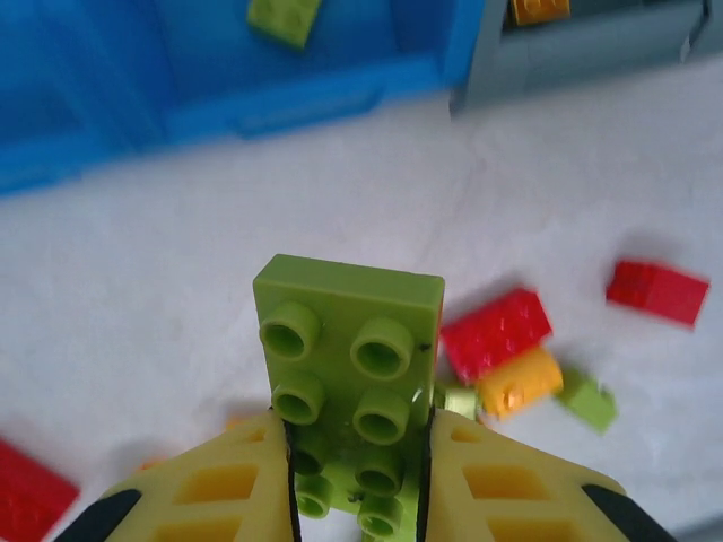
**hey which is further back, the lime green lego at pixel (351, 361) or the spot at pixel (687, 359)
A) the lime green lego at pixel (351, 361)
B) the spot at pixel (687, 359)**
B) the spot at pixel (687, 359)

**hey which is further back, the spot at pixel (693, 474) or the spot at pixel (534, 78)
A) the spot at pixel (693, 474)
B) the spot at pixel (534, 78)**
A) the spot at pixel (693, 474)

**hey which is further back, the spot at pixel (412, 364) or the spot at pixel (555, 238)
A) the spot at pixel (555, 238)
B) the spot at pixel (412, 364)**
A) the spot at pixel (555, 238)

